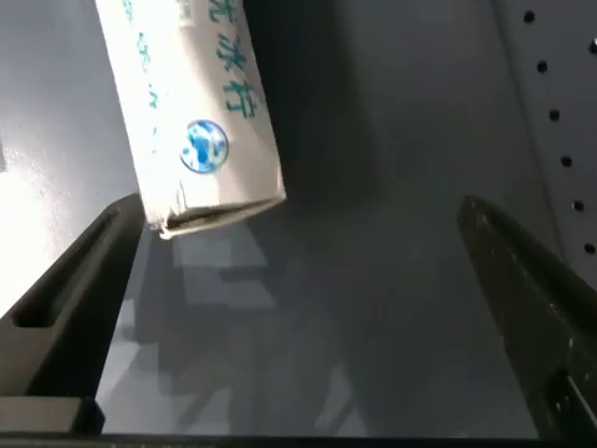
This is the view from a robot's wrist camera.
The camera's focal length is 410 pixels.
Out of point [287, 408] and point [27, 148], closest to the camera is point [27, 148].
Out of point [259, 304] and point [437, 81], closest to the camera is point [259, 304].
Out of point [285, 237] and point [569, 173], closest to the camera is point [285, 237].
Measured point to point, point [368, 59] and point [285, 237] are 9.2 centimeters apart.
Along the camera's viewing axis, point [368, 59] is 19.2 centimeters out.
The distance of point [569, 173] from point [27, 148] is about 23.9 centimeters.
